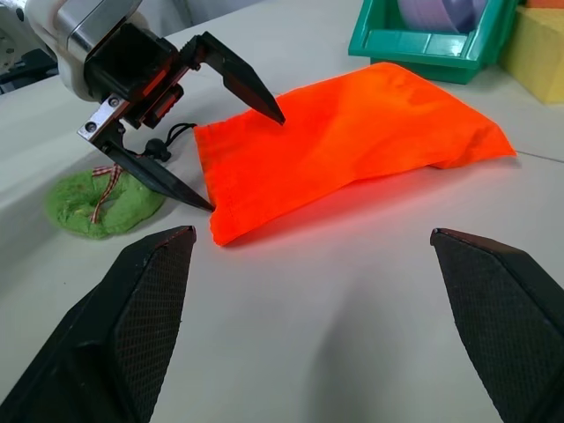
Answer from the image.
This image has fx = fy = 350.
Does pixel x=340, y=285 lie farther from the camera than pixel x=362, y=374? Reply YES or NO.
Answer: YES.
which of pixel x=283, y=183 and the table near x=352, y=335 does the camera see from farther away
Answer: Pixel x=283, y=183.
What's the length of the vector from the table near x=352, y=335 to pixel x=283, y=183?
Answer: About 10.5 centimetres.
